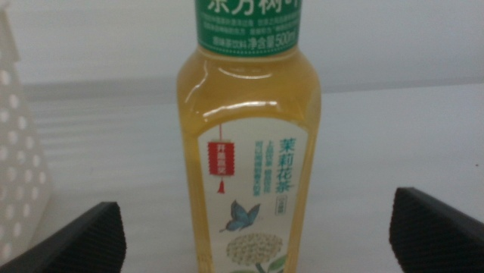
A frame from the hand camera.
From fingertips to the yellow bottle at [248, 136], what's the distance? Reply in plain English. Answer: The gap from the gripper tips to the yellow bottle at [248, 136] is around 3.1 cm.
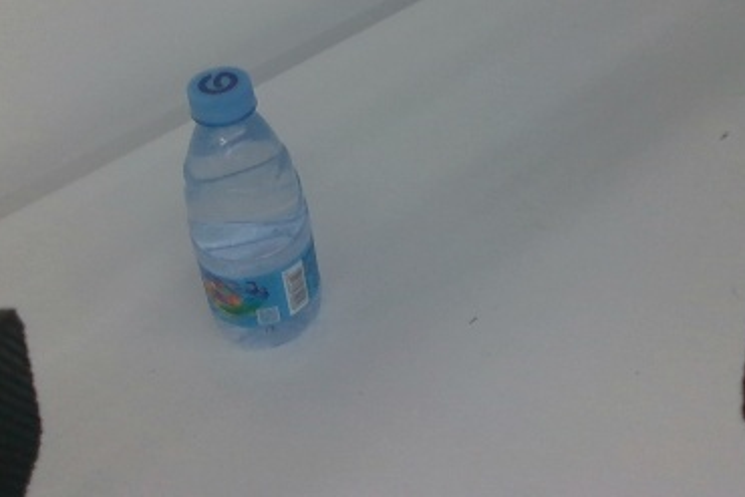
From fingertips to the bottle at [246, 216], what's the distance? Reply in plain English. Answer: The gap from the gripper tips to the bottle at [246, 216] is around 34.6 cm.
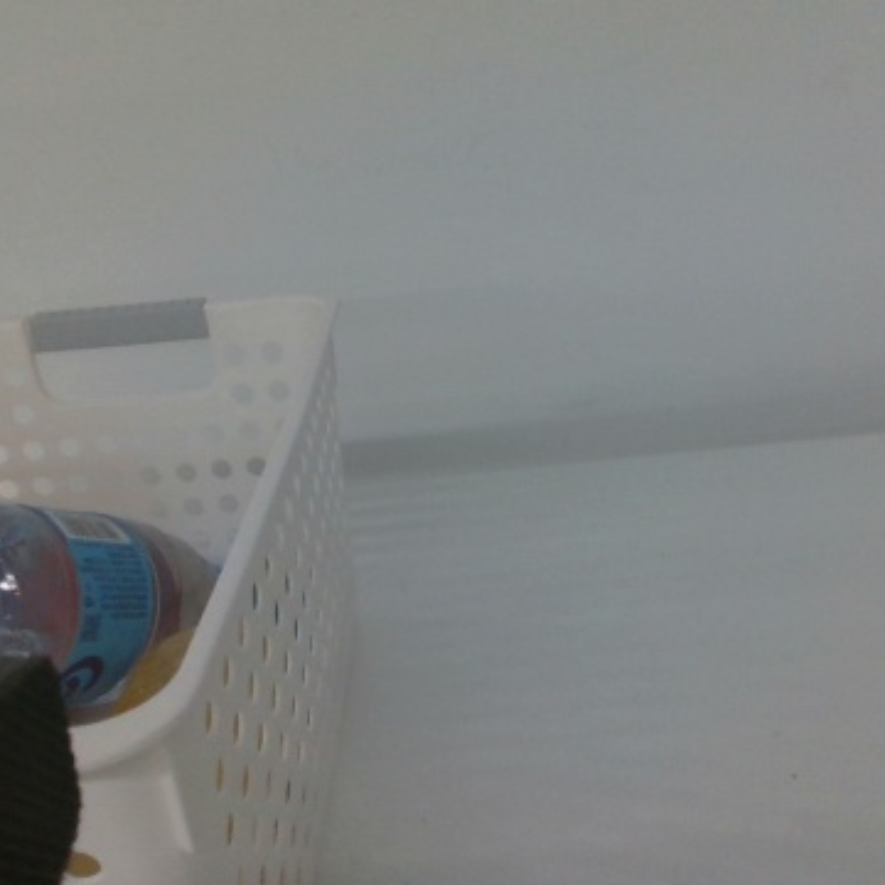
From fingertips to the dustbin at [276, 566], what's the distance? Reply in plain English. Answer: The gap from the gripper tips to the dustbin at [276, 566] is around 19.4 cm.
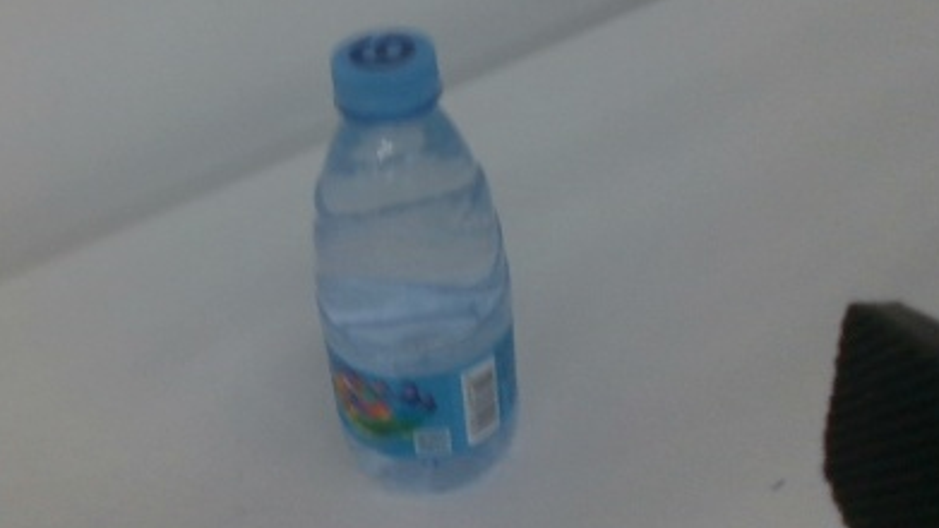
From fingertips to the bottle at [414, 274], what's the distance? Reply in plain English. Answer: The gap from the gripper tips to the bottle at [414, 274] is around 21.4 cm.
